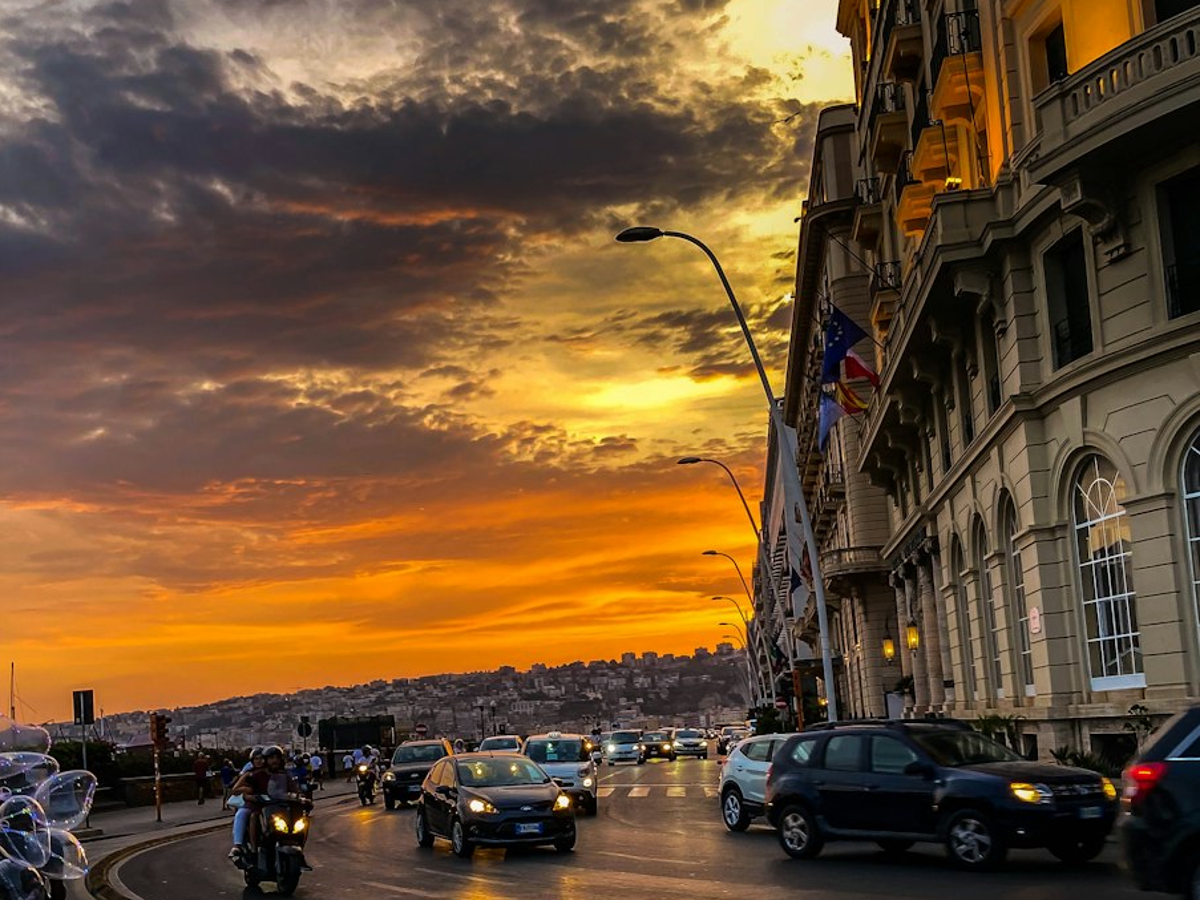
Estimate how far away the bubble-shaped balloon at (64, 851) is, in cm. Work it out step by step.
Edges: (65, 830), (65, 880)
Real span ≈ 27.6 cm
Span in pixels = 880 − 830 = 50 px
Focal length ≈ 1450 px
Depth = focal length × real span ÷ span in pixels = 1450 × 27.6 ÷ 50 = 800.4 cm
